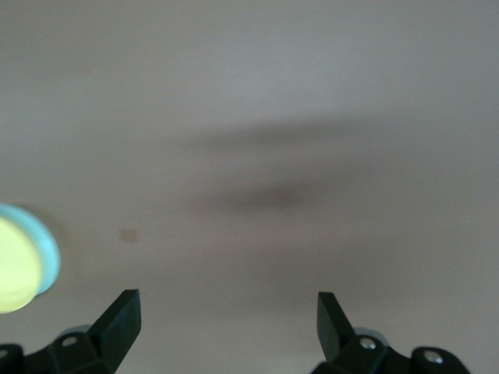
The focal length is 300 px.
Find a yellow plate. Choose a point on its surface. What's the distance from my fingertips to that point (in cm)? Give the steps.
Where the fingertips would meet: pixel (231, 298), depth ≈ 16.4 cm
Yellow plate: pixel (21, 270), depth ≈ 49.9 cm
Forward = object depth - fingertip depth = 49.9 - 16.4 = 33.5 cm
Right of the fingertips ≈ -37.4 cm
Down from the fingertips ≈ 7.8 cm
Distance = √(forward² + right² + down²) = √(33.5² + (-37.4)² + 7.8²) = 50.8 cm
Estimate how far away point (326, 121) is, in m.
0.424
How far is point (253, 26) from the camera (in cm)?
39.9
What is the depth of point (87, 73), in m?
0.433
